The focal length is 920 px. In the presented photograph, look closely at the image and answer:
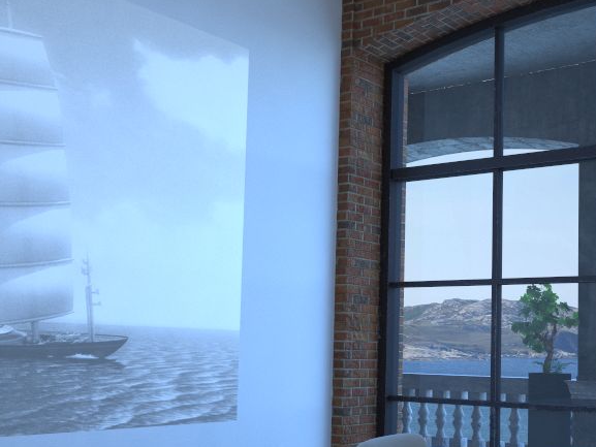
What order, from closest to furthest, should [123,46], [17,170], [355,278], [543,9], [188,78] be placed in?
[17,170]
[123,46]
[188,78]
[543,9]
[355,278]

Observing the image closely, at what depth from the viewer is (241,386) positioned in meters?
5.73

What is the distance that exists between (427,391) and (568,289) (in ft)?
4.25

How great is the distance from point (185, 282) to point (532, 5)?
2.99m

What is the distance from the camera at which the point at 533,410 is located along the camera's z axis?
19.3 feet

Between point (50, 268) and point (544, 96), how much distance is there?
341 cm

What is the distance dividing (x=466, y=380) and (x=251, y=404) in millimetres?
1536

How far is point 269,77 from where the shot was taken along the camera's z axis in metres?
6.12

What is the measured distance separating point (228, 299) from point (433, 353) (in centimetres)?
165

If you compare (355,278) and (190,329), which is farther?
(355,278)

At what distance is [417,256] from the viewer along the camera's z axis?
6.65 metres

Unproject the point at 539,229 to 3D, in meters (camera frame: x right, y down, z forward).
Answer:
(1.62, 0.04, 6.03)

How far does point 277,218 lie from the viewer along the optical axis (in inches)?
240

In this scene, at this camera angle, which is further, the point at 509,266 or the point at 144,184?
the point at 509,266

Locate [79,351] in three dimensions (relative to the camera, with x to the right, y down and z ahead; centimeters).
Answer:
(-113, 67, 485)

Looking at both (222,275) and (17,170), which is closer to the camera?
(17,170)

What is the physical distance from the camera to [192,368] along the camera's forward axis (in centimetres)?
543

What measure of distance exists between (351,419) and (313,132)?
2.03 m

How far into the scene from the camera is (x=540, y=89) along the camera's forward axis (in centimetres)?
616

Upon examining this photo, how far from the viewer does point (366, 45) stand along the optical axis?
6642 mm

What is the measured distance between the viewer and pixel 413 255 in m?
6.67

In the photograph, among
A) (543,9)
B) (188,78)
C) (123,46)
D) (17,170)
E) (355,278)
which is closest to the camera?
(17,170)

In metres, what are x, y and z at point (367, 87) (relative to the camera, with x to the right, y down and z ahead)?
(0.51, -1.00, 6.78)
